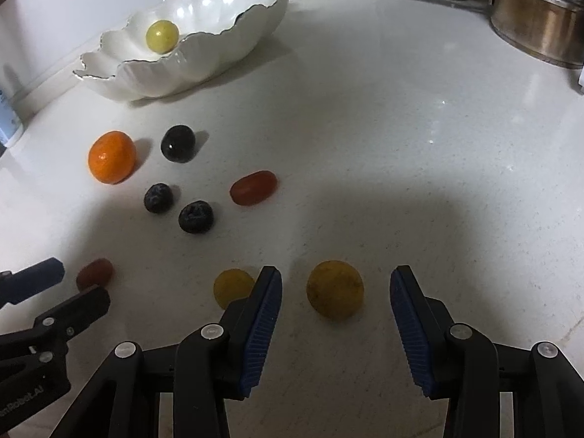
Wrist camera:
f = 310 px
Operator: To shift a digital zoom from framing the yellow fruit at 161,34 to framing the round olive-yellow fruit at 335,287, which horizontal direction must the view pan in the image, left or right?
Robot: Right.
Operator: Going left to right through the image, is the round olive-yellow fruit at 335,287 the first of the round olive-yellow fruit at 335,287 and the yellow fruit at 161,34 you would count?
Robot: No.
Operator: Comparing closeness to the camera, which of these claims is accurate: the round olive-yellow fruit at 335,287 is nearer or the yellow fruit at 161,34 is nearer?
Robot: The round olive-yellow fruit is nearer.
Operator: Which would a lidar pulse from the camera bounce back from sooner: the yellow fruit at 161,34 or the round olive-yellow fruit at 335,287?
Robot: The round olive-yellow fruit.
